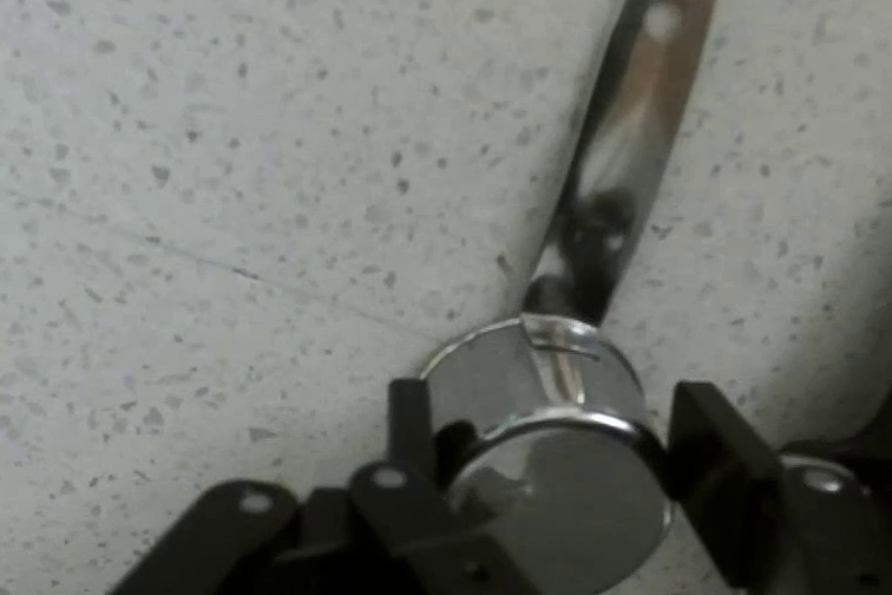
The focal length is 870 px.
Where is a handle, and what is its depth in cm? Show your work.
Position in the image: (650, 64)
Endpoints: (582, 128), (667, 156)
Size in pixels = √((667 - 582)² + (156 - 128)²) = 89 px
Actual size ≈ 1.7 cm
Depth = focal length · actual size / size in pixels = 870 · 1.7 / 89 = 16.6 cm
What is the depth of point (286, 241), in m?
0.17
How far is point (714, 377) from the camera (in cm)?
19.2
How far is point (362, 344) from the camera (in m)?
0.18
